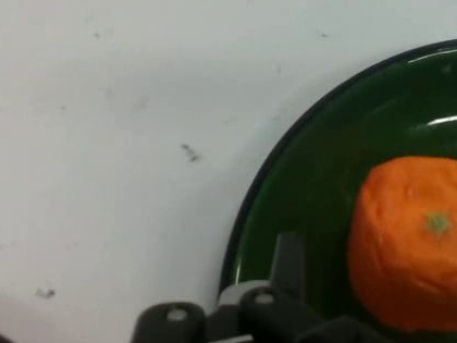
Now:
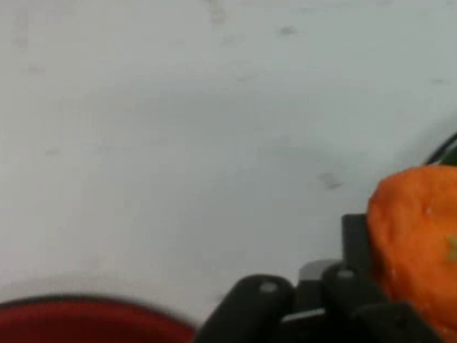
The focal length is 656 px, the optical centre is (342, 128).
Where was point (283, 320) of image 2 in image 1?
on the gripper
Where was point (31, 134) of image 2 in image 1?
out of view
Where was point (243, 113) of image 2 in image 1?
[98, 74]
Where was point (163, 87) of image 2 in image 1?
[7, 45]
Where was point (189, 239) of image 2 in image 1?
[26, 220]
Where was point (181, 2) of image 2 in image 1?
out of view
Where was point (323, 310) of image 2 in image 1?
on the gripper
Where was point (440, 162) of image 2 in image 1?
[308, 125]
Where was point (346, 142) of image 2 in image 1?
[216, 105]
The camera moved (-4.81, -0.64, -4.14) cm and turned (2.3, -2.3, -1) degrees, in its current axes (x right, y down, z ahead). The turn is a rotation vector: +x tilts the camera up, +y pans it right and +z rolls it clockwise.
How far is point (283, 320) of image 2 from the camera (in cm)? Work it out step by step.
In image 1: it moves with the camera, so can't triangulate
Depth by eye ≈ 12.6 cm
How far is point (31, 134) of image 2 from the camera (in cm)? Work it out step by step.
In image 1: out of view, so can't triangulate
Depth by eye ≈ 36.1 cm
